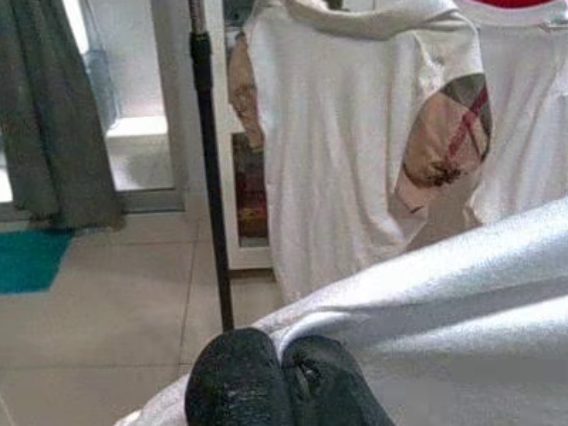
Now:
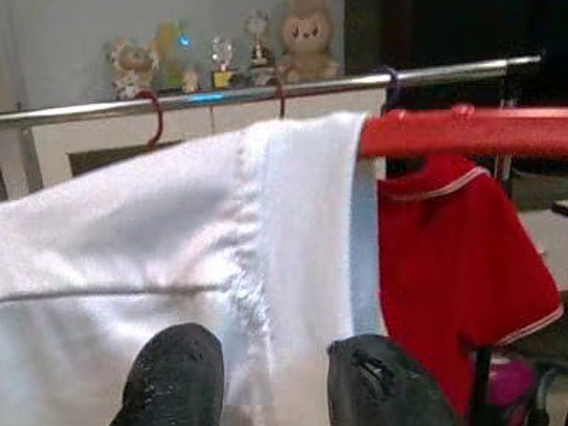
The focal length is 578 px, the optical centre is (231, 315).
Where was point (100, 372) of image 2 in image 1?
out of view
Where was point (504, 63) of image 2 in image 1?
out of view
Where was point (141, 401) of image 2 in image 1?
on the gripper
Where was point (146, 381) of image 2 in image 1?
on the gripper
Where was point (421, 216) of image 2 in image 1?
out of view
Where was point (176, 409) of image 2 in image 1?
on the gripper
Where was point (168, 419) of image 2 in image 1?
on the gripper
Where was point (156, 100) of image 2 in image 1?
out of view
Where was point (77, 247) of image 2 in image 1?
out of view
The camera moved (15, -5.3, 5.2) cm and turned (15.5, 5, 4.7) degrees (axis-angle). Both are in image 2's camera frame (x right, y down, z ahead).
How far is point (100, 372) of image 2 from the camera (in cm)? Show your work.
Same point in image 1: out of view, so can't triangulate
Depth by eye ~ 14.1 cm
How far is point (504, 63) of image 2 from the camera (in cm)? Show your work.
Same point in image 1: out of view, so can't triangulate
Depth by eye ~ 76.9 cm
